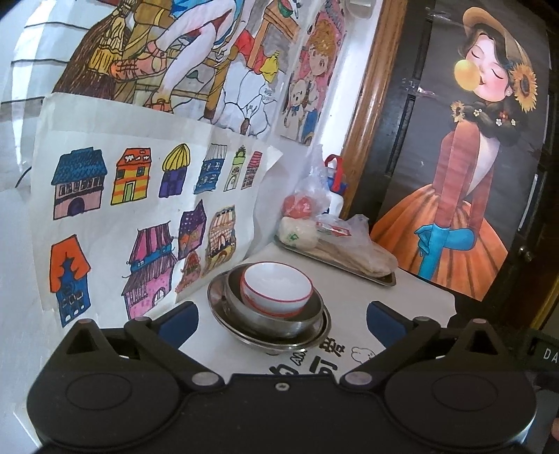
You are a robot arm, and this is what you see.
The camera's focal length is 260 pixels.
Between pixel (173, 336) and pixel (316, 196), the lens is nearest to pixel (173, 336).
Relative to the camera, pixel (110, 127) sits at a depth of 14.8 cm.
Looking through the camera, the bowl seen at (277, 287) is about 31.4 cm away.
